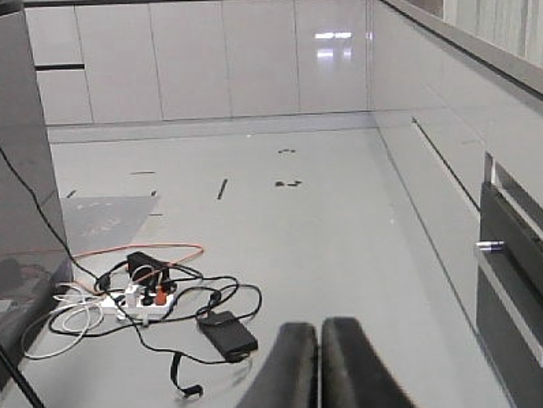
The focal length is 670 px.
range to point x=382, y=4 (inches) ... 116
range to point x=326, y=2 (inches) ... 144
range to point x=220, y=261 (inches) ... 93
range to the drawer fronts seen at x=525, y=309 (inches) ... 47
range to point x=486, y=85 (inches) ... 54
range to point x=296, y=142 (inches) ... 146
